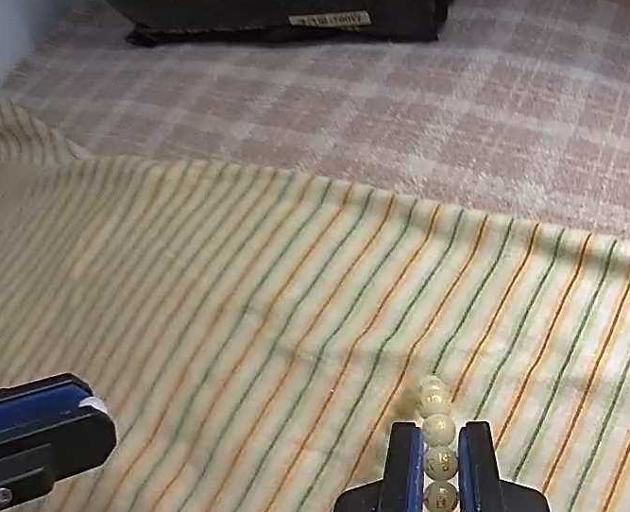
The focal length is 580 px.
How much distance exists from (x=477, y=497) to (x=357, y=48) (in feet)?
0.868

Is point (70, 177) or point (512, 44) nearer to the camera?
point (512, 44)

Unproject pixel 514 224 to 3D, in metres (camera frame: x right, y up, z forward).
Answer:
(0.070, 0.012, 0.197)

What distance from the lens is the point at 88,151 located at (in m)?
0.308

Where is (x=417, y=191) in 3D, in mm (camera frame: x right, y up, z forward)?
(40, 26, 226)

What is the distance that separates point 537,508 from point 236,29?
316 mm

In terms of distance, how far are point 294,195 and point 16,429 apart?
0.478 feet

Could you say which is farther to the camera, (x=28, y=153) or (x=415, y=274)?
(x=28, y=153)

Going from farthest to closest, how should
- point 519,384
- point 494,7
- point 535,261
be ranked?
point 494,7 → point 535,261 → point 519,384

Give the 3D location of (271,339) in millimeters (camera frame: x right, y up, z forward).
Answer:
(-16, -29, 206)

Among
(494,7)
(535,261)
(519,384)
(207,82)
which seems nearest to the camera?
(519,384)

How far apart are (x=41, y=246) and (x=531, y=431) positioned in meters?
0.245

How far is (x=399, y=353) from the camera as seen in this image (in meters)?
0.186

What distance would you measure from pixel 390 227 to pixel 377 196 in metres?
0.013

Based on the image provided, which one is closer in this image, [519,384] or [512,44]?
[519,384]

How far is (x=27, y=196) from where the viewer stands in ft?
1.001

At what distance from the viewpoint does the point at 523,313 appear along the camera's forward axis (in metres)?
0.179

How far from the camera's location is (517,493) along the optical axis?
9.1 centimetres

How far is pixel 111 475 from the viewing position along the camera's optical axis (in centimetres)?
19.4

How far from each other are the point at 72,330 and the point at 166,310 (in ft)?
0.167

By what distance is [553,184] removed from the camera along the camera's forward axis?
20.8cm

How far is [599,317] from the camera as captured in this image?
0.169 m

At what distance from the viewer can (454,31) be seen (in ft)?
0.940
